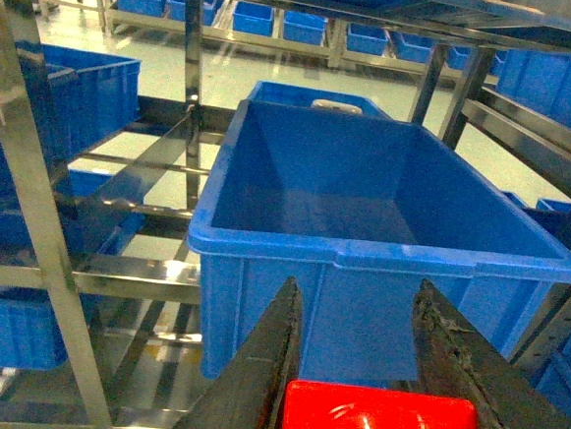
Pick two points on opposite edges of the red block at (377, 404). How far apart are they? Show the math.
Actual span ≈ 3.3 cm
Edges: (285, 404), (471, 404)
Span in the image = 471 - 285 = 186 px
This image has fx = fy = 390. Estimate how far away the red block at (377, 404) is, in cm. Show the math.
Distance = focal length · actual span / span in the image = 390 · 3.3 / 186 = 6.9 cm
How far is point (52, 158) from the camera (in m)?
0.413
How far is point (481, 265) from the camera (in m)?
0.329
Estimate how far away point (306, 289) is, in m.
0.329
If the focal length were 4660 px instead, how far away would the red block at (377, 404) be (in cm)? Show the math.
Distance = focal length · actual span / span in the image = 4660 · 3.3 / 186 = 82.7 cm
